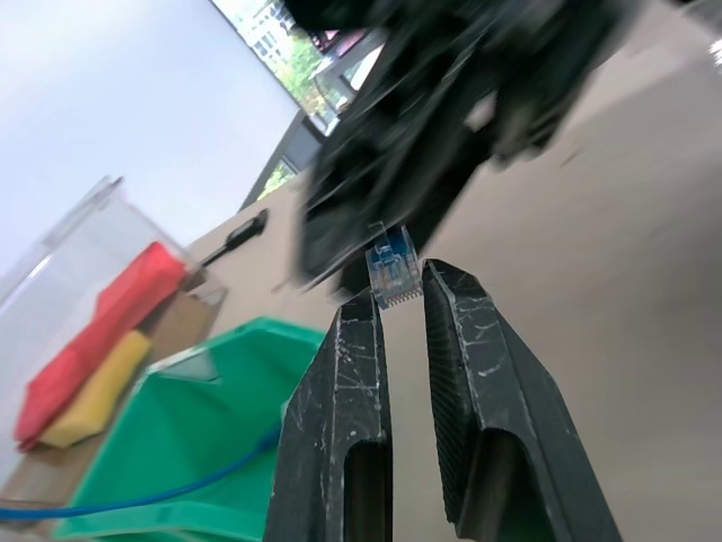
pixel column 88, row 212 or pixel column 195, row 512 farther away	pixel column 88, row 212
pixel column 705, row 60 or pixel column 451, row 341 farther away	pixel column 705, row 60
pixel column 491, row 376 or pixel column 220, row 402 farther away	pixel column 220, row 402
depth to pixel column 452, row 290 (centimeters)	7.9
